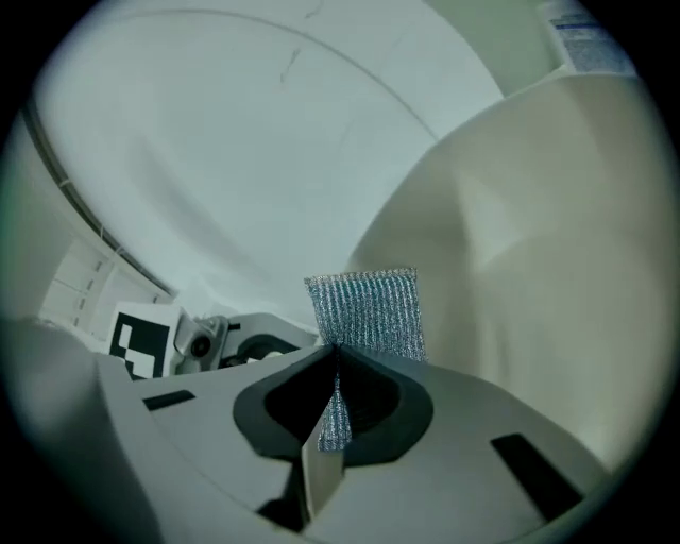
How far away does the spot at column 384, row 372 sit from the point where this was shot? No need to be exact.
0.07 m

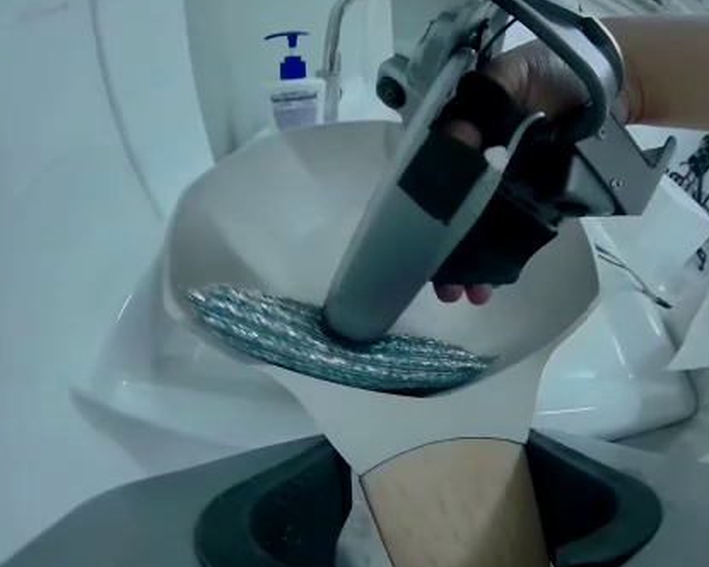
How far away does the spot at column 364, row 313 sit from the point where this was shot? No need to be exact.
0.09 m

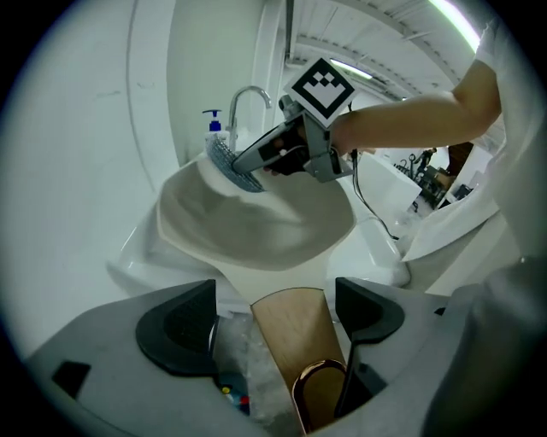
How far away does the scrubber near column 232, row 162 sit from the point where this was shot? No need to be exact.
0.18 m

